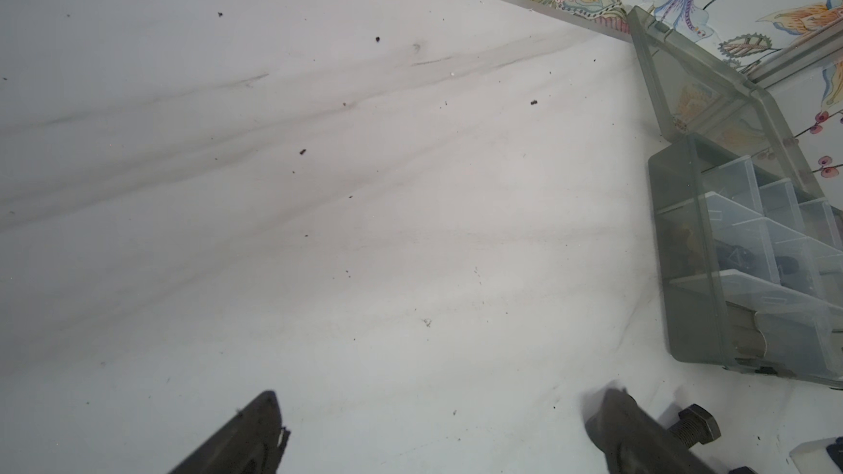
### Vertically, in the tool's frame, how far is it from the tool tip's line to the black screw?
down by 5.9 inches

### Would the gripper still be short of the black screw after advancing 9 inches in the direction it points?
no

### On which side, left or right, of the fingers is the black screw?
right

